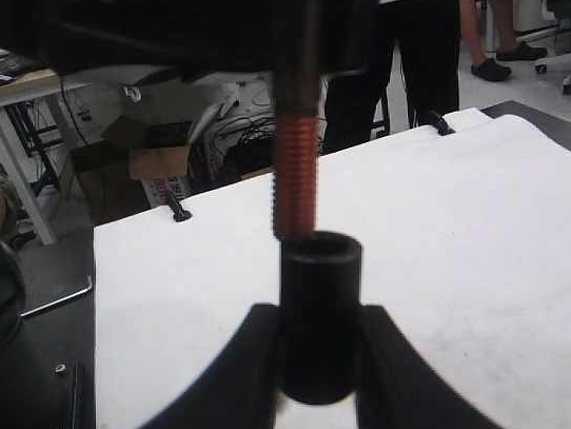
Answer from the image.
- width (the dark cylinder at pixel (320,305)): 16mm
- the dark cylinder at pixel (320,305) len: 37mm
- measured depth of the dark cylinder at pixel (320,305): 106mm
